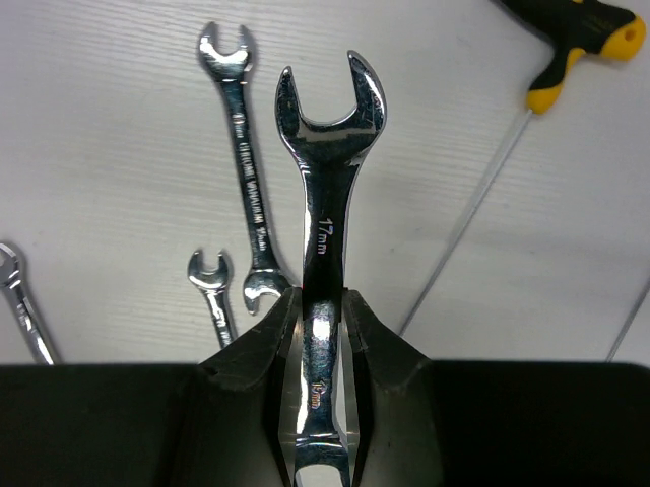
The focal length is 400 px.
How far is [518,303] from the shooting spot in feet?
0.721

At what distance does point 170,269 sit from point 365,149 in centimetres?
14.7

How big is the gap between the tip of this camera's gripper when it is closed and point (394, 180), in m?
0.088

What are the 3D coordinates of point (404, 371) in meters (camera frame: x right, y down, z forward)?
(0.015, 0.024, 0.072)

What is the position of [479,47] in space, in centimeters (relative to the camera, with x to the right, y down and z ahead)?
(7.7, -9.4, 19.2)

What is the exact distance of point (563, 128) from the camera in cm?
19.8

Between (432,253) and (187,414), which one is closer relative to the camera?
(187,414)

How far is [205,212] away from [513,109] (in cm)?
16.7

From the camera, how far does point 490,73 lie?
0.194 metres

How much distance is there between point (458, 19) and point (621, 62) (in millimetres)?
81

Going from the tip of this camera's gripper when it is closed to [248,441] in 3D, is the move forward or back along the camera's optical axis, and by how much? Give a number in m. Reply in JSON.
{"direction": "back", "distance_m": 0.093}

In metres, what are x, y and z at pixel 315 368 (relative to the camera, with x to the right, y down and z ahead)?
(-0.002, 0.047, 0.149)

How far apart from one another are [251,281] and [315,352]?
0.087 metres

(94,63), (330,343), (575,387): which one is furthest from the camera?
(94,63)

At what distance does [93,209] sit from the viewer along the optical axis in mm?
221

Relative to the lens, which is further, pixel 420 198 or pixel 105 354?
pixel 105 354

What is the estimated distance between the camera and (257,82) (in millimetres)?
201

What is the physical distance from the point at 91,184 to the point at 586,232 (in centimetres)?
26.7

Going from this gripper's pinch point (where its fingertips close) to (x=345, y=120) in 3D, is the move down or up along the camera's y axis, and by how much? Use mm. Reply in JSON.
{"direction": "up", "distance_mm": 59}

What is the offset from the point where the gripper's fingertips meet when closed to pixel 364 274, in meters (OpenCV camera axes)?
(0.023, -0.003, 0.072)

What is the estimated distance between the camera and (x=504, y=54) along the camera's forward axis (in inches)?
7.57

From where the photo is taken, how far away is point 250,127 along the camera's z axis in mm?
206

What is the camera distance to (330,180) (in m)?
0.130

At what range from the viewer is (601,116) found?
196 mm

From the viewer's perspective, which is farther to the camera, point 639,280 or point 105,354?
point 105,354

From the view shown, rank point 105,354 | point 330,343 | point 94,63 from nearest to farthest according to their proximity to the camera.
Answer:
1. point 330,343
2. point 94,63
3. point 105,354

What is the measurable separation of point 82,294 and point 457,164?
0.223 meters
